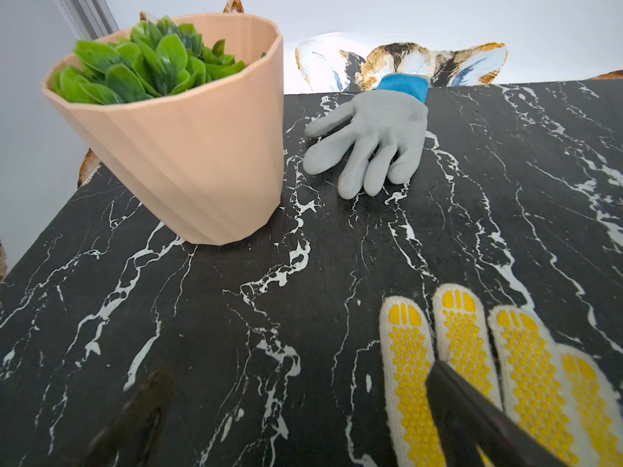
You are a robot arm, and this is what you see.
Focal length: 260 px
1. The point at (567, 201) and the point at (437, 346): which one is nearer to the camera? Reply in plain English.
Looking at the point at (567, 201) and the point at (437, 346), the camera sits closer to the point at (437, 346).
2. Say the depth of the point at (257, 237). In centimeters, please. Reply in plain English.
The point at (257, 237) lies at roughly 21.9 centimetres from the camera.
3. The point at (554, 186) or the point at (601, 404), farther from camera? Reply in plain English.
Of the point at (554, 186) and the point at (601, 404), the one with the larger depth is the point at (554, 186).
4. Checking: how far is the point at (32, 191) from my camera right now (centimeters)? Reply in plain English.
The point at (32, 191) appears at a camera distance of 27.0 centimetres.
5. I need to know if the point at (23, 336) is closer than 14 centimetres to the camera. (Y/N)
N
